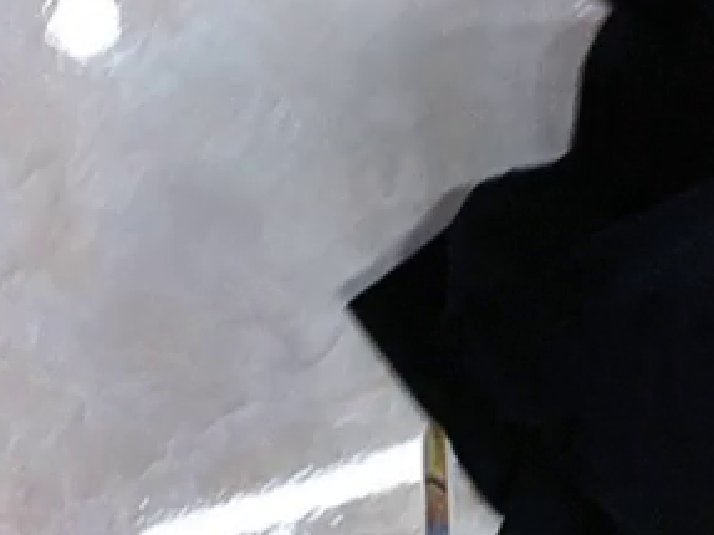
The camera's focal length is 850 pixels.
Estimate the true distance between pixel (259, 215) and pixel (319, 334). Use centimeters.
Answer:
roughly 4.4 centimeters
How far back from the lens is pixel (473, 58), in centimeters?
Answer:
It's roughly 28.2 centimeters from the lens.
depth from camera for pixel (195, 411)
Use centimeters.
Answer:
Pixel (195, 411) sits about 27.7 centimeters away.
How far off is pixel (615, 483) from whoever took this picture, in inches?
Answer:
The camera is 7.9 inches from pixel (615, 483).
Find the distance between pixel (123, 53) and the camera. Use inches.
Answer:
The camera is 10.0 inches from pixel (123, 53).
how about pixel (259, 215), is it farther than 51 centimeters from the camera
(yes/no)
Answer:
no
